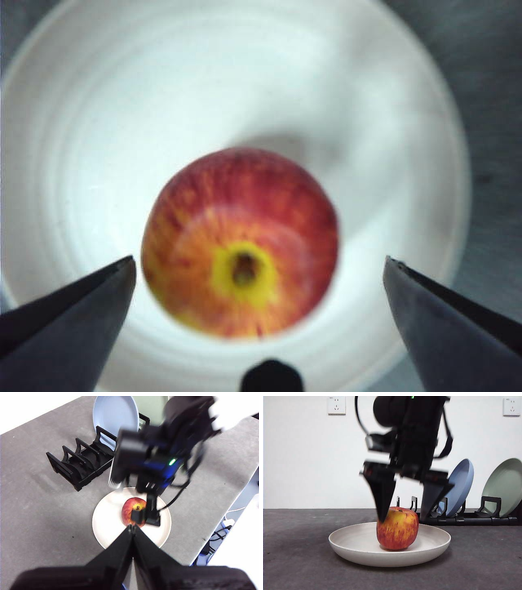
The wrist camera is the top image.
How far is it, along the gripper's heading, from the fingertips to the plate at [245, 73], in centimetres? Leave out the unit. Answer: 6.3
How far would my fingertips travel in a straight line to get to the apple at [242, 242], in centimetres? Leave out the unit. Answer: 2.4
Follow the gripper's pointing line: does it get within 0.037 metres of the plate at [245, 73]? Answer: No
